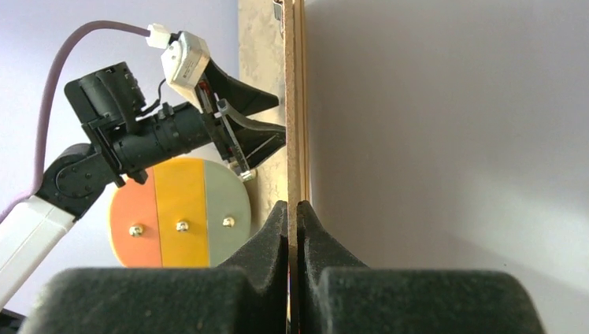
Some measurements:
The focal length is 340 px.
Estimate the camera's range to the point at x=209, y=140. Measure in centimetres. 41 cm
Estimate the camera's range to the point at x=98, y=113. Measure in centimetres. 36 cm
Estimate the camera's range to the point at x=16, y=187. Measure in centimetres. 62 cm
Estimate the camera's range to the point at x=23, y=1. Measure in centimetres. 57 cm
